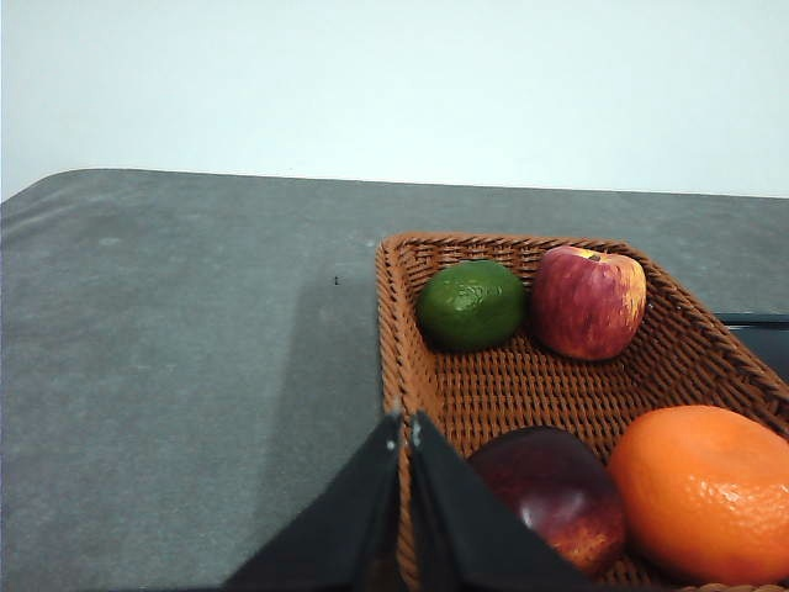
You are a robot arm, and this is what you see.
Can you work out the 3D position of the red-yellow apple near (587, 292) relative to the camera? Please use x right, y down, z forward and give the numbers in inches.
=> (4.2, -0.1, 13.3)
